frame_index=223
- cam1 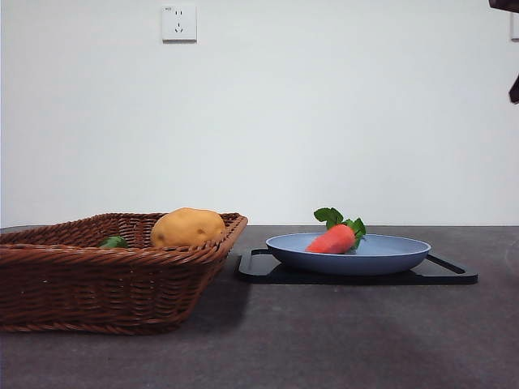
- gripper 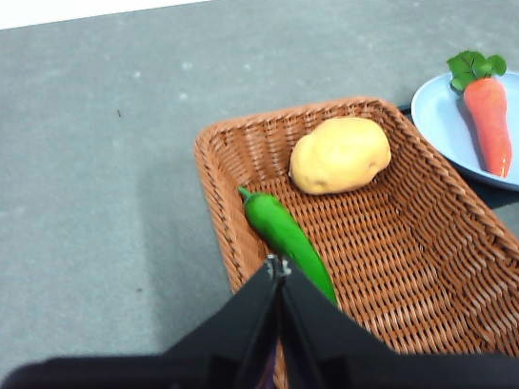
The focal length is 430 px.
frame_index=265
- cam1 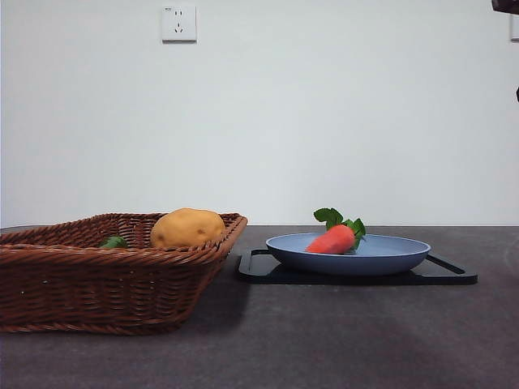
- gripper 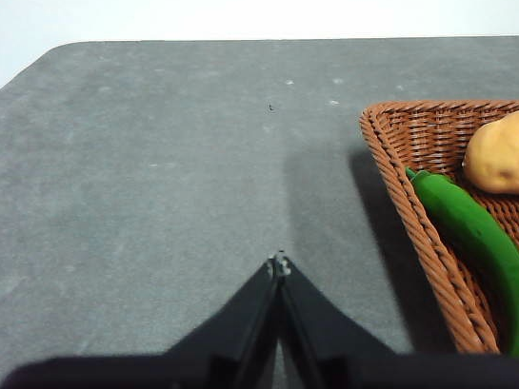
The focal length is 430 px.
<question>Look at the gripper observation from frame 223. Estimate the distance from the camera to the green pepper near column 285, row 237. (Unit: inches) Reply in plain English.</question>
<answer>12.7 inches.</answer>
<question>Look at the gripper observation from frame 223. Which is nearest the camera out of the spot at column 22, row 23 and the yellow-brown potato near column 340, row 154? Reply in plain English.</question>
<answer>Closer: the yellow-brown potato near column 340, row 154</answer>
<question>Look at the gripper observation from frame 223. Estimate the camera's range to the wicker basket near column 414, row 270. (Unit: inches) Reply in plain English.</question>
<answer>Its depth is about 13.1 inches.</answer>
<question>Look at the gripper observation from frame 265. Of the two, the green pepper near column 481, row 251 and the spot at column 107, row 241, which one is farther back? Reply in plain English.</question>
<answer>The spot at column 107, row 241, it's more distant.</answer>
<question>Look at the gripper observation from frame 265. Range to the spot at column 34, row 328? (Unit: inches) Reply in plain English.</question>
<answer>Looks like 10.1 inches.</answer>
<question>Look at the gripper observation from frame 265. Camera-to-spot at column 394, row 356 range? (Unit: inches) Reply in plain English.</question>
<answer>Roughly 2.3 inches.</answer>
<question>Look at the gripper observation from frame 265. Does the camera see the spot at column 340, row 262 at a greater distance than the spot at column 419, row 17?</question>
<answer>No.</answer>
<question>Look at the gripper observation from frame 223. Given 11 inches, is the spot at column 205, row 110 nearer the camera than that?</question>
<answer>No.</answer>
